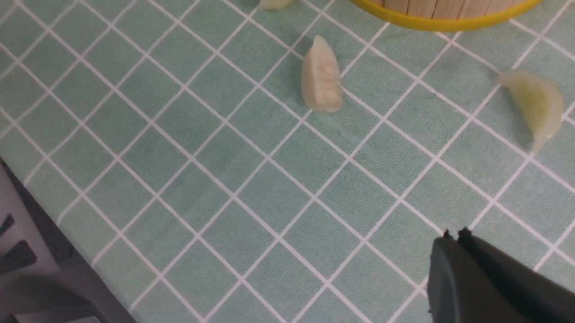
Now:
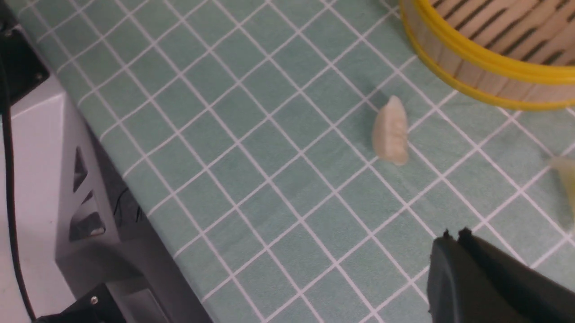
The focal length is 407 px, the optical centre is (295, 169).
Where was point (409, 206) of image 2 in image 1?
[351, 158]
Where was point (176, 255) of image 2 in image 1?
[94, 264]
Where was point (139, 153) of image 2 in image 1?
[40, 155]
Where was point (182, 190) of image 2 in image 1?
[92, 188]
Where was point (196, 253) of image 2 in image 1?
[115, 257]
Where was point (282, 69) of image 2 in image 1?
[191, 33]
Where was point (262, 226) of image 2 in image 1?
[189, 212]
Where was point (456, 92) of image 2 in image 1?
[388, 24]
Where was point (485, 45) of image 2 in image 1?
out of view
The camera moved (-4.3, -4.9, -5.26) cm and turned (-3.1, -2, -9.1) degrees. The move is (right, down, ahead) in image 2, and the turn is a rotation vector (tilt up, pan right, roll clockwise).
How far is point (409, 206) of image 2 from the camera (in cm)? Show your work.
In image 1: (351, 158)
Lens distortion: small
Without the rotation = (351, 158) rotated by (3.1, 2, 9.1) degrees = (368, 146)
Disparity in y = 146 - 206 = -60 px
Pixels from centre = 146 - 169 = -23 px
Depth = (focal length × move down - pixels from centre × move ahead) / disparity = (407 × (-4.9) - (-23) × (-5.26)) / (-60) = (-1994.3 - 120.98) / (-60) = -2115.28 / (-60) = 35.3 cm
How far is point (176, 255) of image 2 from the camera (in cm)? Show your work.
In image 1: (94, 264)
Lens distortion: small
Without the rotation = (94, 264) rotated by (3.1, 2, 9.1) degrees = (103, 209)
Disparity in x = 103 - 176 = -73 px
Pixels from centre = 103 - 295 = -192 px
Depth = (focal length × move right - pixels from centre × move ahead) / disparity = (407 × (-4.3) - (-192) × (-5.26)) / (-73) = (-1750.1 - 1009.92) / (-73) = -2760.02 / (-73) = 37.8 cm
